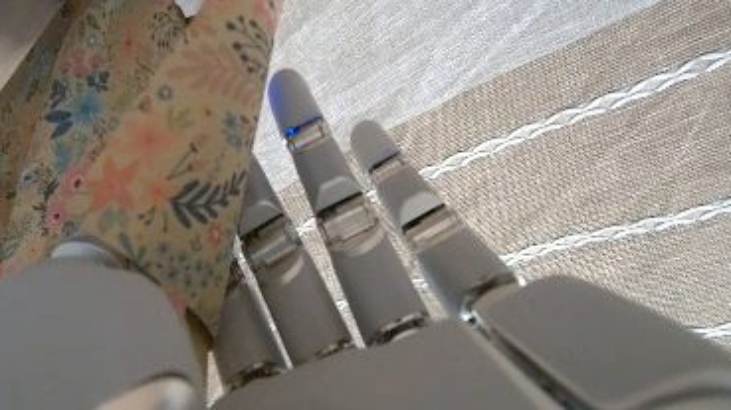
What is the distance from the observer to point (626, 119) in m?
0.419

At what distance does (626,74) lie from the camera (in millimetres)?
409

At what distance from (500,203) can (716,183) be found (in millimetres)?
153

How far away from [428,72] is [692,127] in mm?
203

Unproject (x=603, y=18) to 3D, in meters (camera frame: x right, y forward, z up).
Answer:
(0.175, 0.400, 0.130)

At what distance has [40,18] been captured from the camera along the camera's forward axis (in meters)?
0.357

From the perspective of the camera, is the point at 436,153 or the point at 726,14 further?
the point at 436,153

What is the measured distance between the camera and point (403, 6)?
1.415 ft

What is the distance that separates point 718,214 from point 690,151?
5.5 cm

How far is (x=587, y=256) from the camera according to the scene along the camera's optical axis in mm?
466

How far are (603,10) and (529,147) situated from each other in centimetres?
10.6

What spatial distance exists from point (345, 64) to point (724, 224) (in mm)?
341

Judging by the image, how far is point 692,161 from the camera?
1.373ft

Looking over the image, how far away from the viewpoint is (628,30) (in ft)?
1.307

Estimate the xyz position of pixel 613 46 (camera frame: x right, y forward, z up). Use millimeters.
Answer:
(185, 404, 111)

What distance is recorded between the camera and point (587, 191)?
17.56 inches

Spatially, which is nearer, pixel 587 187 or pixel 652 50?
pixel 652 50

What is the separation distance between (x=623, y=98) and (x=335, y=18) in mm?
252

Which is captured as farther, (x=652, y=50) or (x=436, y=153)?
(x=436, y=153)

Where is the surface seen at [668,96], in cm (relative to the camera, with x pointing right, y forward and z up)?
(22.5, 40.7, 7.5)

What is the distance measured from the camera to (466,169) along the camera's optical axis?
0.466 meters
